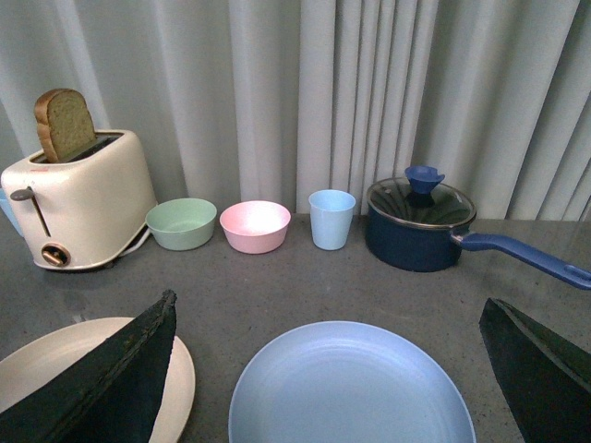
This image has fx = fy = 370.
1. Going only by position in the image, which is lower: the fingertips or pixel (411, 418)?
Pixel (411, 418)
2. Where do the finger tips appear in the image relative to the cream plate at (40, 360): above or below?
Above
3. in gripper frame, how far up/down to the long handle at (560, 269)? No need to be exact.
Down: 18 cm
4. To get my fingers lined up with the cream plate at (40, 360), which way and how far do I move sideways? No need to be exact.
Left: 28 cm
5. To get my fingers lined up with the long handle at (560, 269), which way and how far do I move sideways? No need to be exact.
Right: 30 cm
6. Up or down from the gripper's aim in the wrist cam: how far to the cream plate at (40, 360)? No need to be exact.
Down: 25 cm
